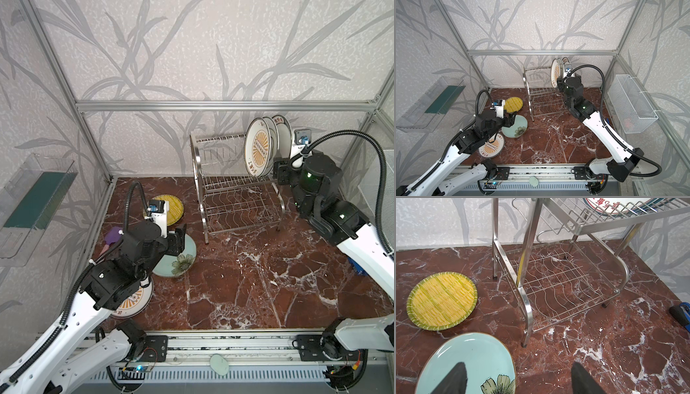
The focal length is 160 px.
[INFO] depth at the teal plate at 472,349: 38 centimeters.
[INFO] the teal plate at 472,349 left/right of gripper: Left.
